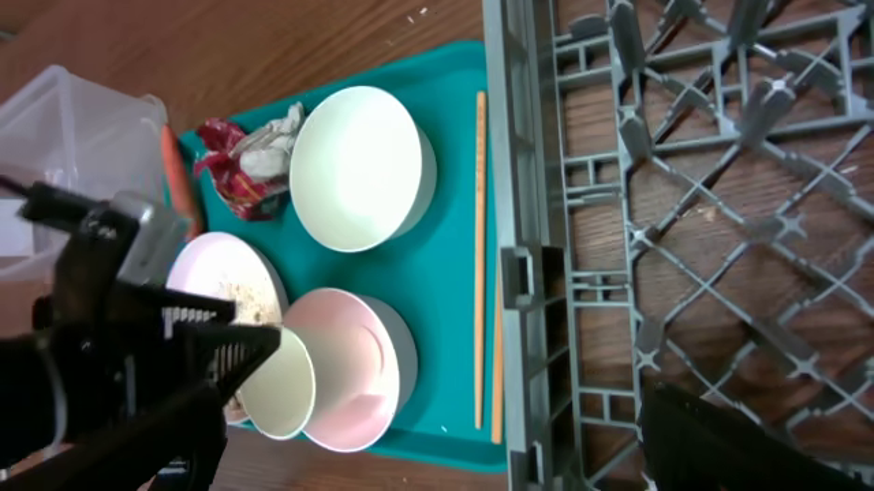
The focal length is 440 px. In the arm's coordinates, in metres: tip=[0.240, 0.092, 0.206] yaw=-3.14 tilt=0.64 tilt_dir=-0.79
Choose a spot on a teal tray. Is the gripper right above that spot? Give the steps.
Teal tray: at (414, 272)
Where the gripper would land: (586, 303)
Offset right in the picture ≈ -0.132 m
Offset up in the picture ≈ 0.015 m
Picture right, in the arm's axes = (cos(yaw), sin(yaw)) = (cos(-3.14), sin(-3.14)) = (-1.000, -0.002)
Picture up, in the arm's axes = (-sin(yaw), cos(yaw)) = (0.002, -1.000)
Move = offset right * picture right + offset up * picture up = -0.132 * (-1.000, -0.002) + 0.015 * (0.002, -1.000) = (0.132, -0.015) m
Target = tip + move = (0.240, 0.092) + (0.132, -0.015) = (0.372, 0.077) m
Length of the move = sqrt(0.132^2 + (-0.015)^2) = 0.133 m
Lined up (within 0.02 m)? 0.133 >= 0.02, so no
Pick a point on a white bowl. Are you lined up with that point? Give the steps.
White bowl: at (362, 156)
Where the gripper would land: (586, 303)
Offset right in the picture ≈ -0.175 m
Offset up in the picture ≈ 0.108 m
Picture right, in the arm's axes = (cos(yaw), sin(yaw)) = (cos(-3.14), sin(-3.14)) = (-1.000, -0.002)
Picture up, in the arm's axes = (-sin(yaw), cos(yaw)) = (0.002, -1.000)
Move = offset right * picture right + offset up * picture up = -0.175 * (-1.000, -0.002) + 0.108 * (0.002, -1.000) = (0.175, -0.108) m
Target = tip + move = (0.240, 0.092) + (0.175, -0.108) = (0.415, -0.016) m
Length of the move = sqrt(0.175^2 + (-0.108)^2) = 0.206 m
Lined up (within 0.02 m)? 0.206 >= 0.02, so no
